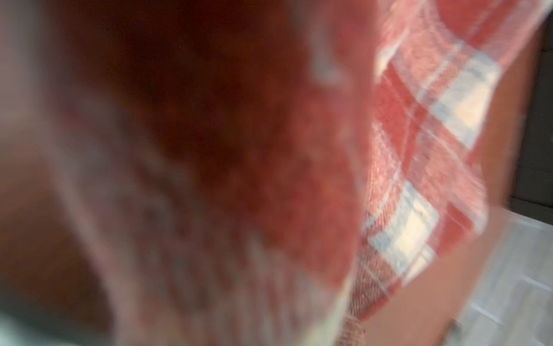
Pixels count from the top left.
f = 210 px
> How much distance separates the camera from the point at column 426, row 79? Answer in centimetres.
~15.5 cm
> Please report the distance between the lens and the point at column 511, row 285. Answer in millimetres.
~480 mm
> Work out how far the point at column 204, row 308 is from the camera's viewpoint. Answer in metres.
~0.074 m
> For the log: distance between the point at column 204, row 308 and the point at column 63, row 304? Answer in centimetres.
~5.0 cm
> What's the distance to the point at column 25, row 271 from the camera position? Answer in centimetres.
~6.2 cm
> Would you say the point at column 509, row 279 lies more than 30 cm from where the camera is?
yes
